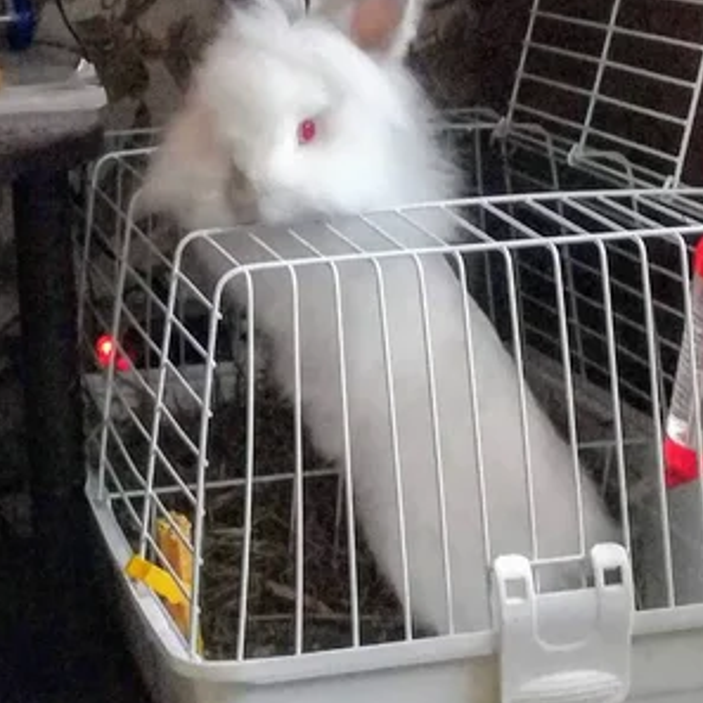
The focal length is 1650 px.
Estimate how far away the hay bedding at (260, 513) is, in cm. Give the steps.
Edge pixels: (150, 398), (276, 656)
Real span: about 20.3 cm
Span in the image = sqrt((276 - 150)^2 + (656 - 398)^2) = 287 px
Distance from the camera = focal length * real span / span in the image = 1650 * 20.3 / 287 = 116.7 cm
